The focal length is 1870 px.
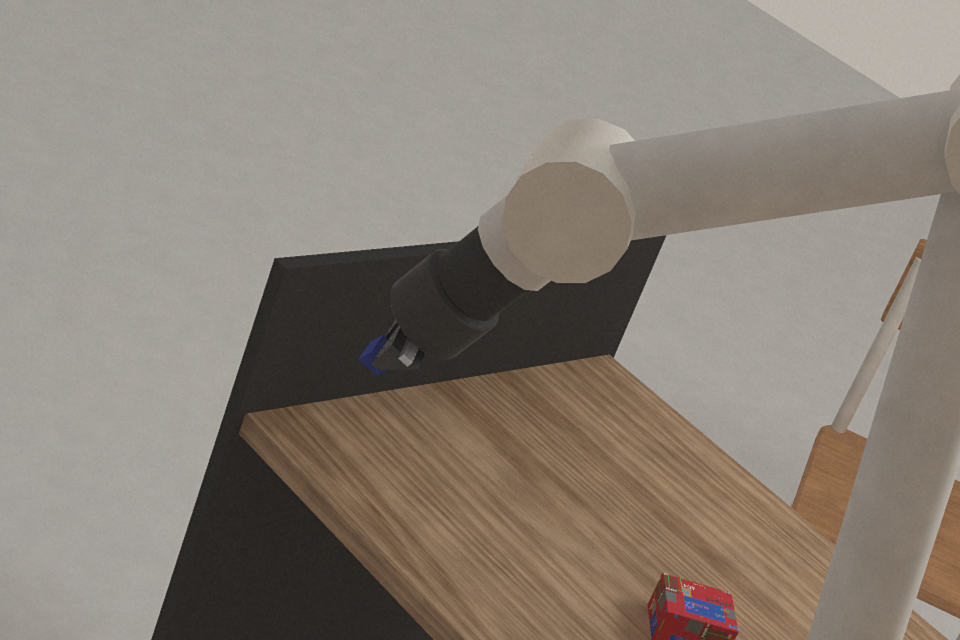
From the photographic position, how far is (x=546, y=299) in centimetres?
218.8

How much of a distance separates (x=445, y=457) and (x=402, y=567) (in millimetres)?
222

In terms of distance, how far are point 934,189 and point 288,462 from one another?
826 millimetres

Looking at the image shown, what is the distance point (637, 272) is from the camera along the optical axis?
2.28 meters

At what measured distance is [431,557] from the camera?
1.84 m

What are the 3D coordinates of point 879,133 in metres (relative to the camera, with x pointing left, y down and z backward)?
(-0.276, -0.129, -1.290)

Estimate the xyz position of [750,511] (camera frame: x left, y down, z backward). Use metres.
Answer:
(-0.308, 0.218, -2.126)

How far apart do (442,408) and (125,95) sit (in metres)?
2.83

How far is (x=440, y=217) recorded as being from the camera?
4.71 meters

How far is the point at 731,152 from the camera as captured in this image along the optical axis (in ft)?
4.31

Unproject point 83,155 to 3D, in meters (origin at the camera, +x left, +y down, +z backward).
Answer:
(0.925, -0.384, -4.351)

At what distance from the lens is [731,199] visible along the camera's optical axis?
1.32 m

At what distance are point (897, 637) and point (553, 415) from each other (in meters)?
0.76

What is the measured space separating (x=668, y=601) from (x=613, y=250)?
0.61 metres

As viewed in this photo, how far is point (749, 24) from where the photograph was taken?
7.16 m

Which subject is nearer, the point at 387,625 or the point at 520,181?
the point at 520,181

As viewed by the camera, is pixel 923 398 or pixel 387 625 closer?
pixel 923 398

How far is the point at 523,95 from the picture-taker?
18.601 feet

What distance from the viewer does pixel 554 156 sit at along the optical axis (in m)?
1.32

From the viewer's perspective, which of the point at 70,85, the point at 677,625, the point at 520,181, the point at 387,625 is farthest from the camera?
the point at 70,85

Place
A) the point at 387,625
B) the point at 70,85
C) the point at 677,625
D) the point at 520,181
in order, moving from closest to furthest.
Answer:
the point at 520,181 < the point at 677,625 < the point at 387,625 < the point at 70,85

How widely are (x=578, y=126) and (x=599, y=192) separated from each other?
0.296ft
